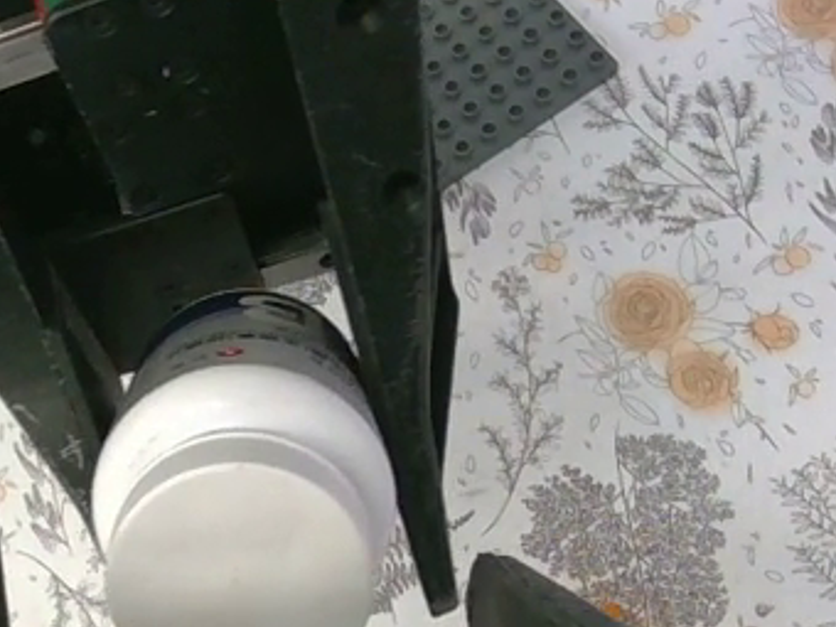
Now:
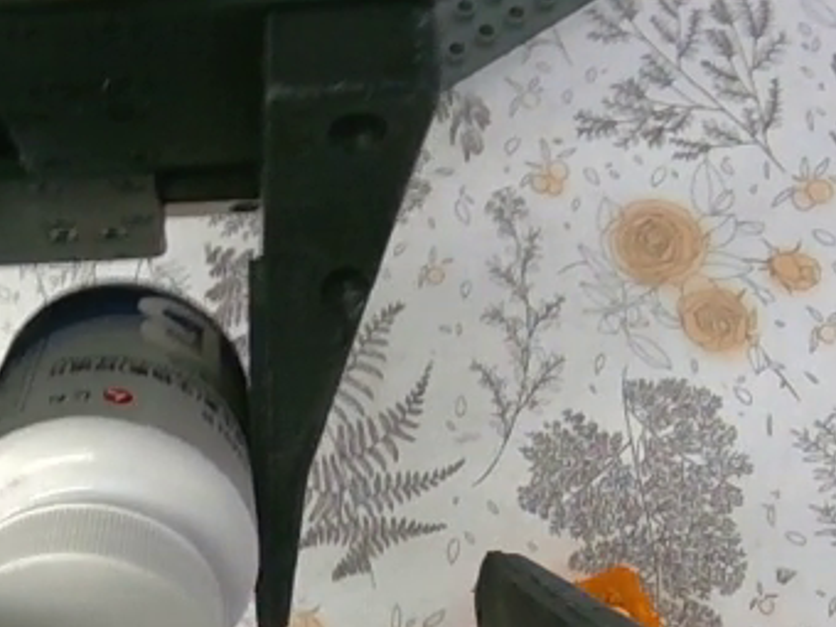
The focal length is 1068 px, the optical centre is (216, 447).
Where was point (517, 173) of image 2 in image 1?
[520, 253]
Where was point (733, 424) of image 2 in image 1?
[716, 473]
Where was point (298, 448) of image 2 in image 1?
moved
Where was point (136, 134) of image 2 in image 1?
moved
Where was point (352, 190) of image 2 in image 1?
moved
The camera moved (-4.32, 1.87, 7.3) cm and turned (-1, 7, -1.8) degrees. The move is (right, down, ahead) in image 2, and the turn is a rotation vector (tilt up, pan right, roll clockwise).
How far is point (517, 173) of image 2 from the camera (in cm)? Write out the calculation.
Match in image 1: (520, 253)
Lens distortion: small
With the camera's turn undone = (520, 253) rotated by (1, -7, 1.8) degrees = (390, 247)
Parallax in x = 390 - 517 = -127 px
Pixels from centre = 390 - 216 = 174 px
Depth = (focal length × move right - pixels from centre × move ahead) / parallax = (1068 × (-4.32) - 174 × 7.3) / (-127) = (-4613.76 - 1270.2) / (-127) = -5883.96 / (-127) = 46.3 cm
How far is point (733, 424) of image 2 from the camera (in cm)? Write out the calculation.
Match in image 1: (716, 473)
Lens distortion: small
With the camera's turn undone = (716, 473) rotated by (1, -7, 1.8) degrees = (564, 467)
Parallax in x = 564 - 733 = -169 px
Pixels from centre = 564 - 216 = 348 px
Depth = (focal length × move right - pixels from centre × move ahead) / parallax = (1068 × (-4.32) - 348 × 7.3) / (-169) = (-4613.76 - 2540.4) / (-169) = -7154.16 / (-169) = 42.3 cm
